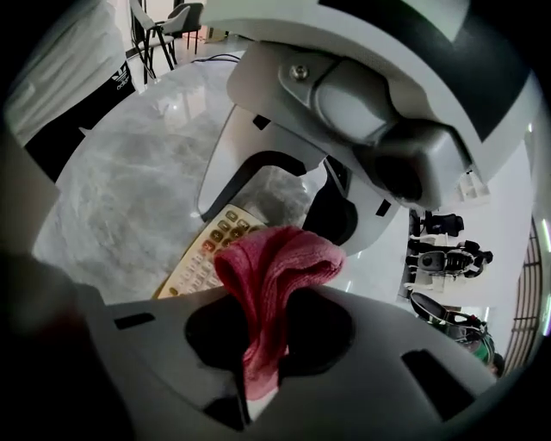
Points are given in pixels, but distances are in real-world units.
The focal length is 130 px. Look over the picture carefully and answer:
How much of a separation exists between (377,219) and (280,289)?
8.7 cm

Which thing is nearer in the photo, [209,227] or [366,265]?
[209,227]

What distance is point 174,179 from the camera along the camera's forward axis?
11.7 centimetres

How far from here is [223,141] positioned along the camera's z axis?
0.256ft

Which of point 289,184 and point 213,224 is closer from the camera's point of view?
point 213,224

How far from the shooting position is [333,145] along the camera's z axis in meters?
0.063

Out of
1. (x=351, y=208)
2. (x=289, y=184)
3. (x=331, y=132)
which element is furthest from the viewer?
(x=289, y=184)

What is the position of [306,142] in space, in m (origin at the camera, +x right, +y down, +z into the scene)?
(0.018, -0.040, 0.069)

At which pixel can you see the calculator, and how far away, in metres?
(205, 251), 0.102 metres

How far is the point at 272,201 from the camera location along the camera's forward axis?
15.4 centimetres

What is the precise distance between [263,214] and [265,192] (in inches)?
1.05

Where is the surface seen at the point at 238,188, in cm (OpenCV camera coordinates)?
(-2.9, -1.9, 10.0)

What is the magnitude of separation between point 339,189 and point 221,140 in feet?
0.297

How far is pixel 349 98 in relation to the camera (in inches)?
1.42

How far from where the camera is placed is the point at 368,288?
0.192 meters

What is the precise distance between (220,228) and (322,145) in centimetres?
10.1

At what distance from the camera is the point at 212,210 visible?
114 millimetres

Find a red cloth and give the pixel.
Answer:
(275,259)

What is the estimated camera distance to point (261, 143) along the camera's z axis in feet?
0.246
